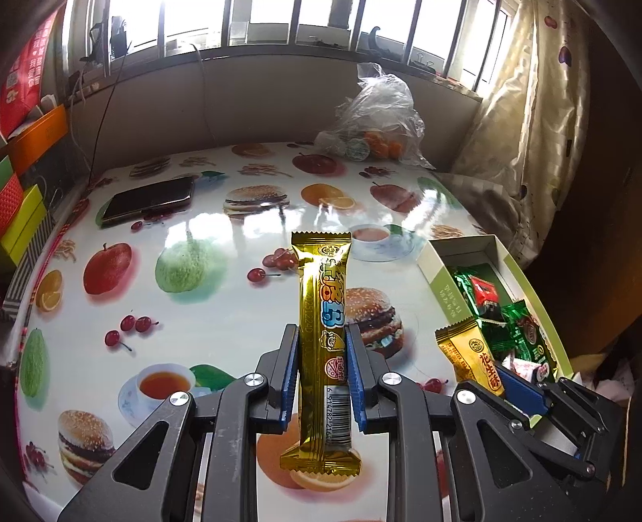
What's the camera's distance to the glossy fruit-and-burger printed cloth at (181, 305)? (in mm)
215 mm
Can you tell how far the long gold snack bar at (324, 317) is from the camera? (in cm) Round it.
11 cm
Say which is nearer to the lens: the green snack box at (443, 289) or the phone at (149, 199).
the green snack box
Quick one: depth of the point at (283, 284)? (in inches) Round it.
10 in
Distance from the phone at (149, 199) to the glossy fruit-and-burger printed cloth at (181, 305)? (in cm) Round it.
21 cm
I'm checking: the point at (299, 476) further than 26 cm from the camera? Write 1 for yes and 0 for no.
0
